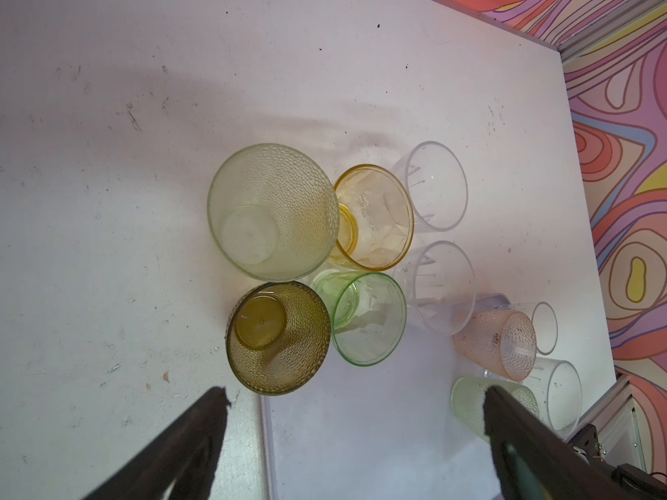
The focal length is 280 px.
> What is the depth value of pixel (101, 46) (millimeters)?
I'd say 235 mm.
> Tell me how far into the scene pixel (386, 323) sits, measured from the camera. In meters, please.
The camera is 0.257 m from pixel (386, 323).
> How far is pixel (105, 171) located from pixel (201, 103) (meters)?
It's about 0.094 m.
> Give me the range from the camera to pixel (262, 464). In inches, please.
I'd estimate 10.2 in.
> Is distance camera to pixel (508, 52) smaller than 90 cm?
Yep
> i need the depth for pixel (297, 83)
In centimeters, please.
About 30.4 cm.
